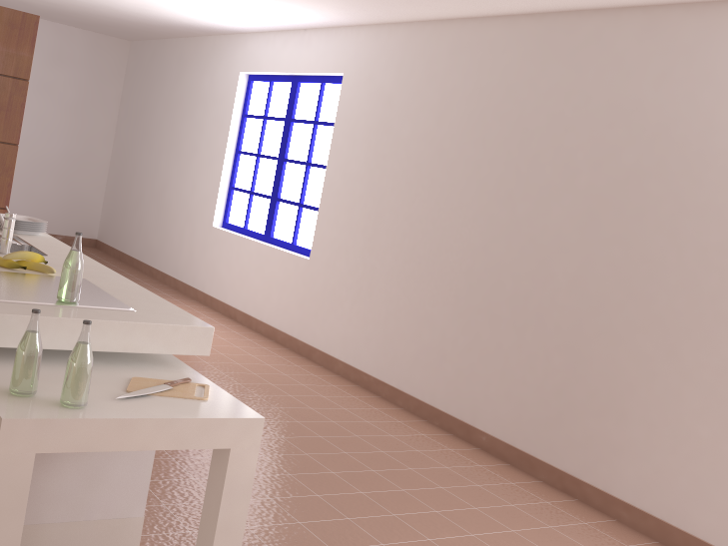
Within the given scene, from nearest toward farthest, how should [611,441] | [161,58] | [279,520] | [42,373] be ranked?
1. [42,373]
2. [279,520]
3. [611,441]
4. [161,58]

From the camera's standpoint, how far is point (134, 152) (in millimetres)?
9872

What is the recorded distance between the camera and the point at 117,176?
10.2 metres

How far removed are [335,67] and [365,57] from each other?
40 centimetres

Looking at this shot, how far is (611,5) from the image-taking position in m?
4.55

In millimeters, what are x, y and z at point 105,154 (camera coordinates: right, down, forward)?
(-3082, -1415, 10423)

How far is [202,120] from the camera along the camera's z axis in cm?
852

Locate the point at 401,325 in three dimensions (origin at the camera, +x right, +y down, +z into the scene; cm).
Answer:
(24, 34, 578)

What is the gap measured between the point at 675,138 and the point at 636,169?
25 cm

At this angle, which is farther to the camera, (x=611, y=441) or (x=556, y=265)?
(x=556, y=265)

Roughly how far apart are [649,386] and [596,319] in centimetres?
44

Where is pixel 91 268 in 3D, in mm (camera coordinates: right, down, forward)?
(-1155, -21, 3727)

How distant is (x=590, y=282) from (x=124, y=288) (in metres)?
2.41

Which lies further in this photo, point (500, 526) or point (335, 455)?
point (335, 455)

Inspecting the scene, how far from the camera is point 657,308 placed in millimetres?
4255

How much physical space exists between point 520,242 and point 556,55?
3.47 feet

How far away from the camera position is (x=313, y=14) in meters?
6.36

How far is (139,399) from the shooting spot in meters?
2.52

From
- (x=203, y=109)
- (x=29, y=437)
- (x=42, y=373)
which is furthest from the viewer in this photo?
(x=203, y=109)

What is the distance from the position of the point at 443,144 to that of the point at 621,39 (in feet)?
4.56

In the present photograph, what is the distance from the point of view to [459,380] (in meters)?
5.30

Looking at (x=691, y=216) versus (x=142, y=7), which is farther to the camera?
(x=142, y=7)

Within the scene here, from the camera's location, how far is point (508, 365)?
5.00 m
